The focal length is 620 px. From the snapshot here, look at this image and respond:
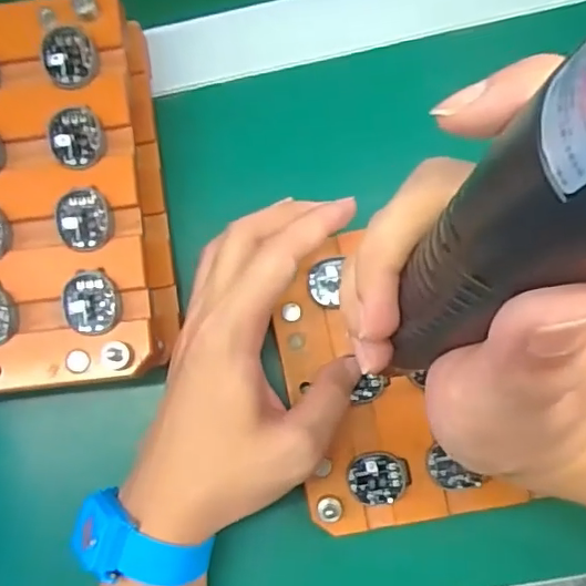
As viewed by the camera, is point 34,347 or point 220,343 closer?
point 220,343

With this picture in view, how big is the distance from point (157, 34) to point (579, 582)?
42.2 centimetres

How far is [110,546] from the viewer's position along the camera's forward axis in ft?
0.829

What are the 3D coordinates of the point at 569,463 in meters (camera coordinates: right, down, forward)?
(0.091, 0.057, 0.203)

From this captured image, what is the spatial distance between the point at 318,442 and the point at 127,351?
9.6 cm

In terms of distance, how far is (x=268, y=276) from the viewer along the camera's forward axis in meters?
0.262

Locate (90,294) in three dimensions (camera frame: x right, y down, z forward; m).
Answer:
(-0.093, 0.001, 0.282)

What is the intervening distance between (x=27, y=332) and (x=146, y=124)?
0.129 metres

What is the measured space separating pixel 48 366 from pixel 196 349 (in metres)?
0.076

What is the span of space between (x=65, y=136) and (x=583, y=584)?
400 millimetres

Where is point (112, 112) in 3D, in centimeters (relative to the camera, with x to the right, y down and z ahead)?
(-8.7, -8.5, 30.2)

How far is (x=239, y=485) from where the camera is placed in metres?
0.249

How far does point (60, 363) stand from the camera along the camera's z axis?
280mm

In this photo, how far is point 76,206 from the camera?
0.288 metres

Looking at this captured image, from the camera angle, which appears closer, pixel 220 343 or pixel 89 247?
pixel 220 343

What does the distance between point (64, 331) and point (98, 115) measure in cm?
10.4

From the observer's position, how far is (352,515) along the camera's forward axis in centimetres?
29.7

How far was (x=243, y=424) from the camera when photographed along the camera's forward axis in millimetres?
250

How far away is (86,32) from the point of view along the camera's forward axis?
30.5 centimetres

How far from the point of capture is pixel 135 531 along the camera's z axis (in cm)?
25.2

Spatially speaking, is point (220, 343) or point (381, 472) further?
point (381, 472)
